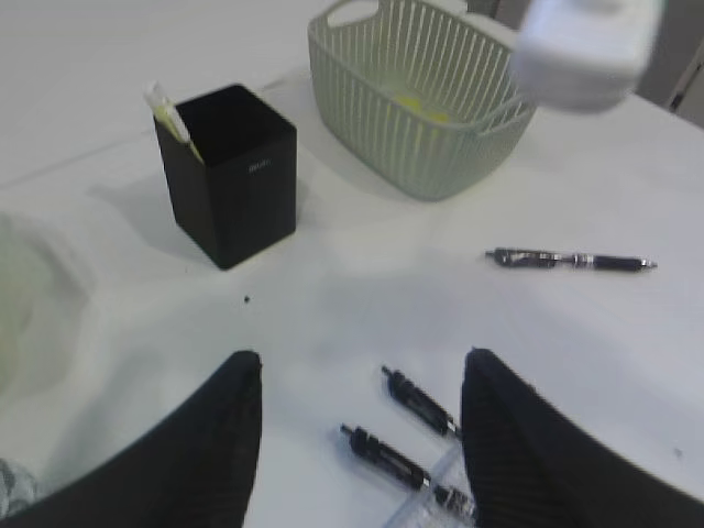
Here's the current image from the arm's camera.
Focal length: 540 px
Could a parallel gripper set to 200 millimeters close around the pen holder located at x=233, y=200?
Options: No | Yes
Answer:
Yes
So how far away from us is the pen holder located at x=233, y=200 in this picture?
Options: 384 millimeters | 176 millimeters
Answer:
384 millimeters
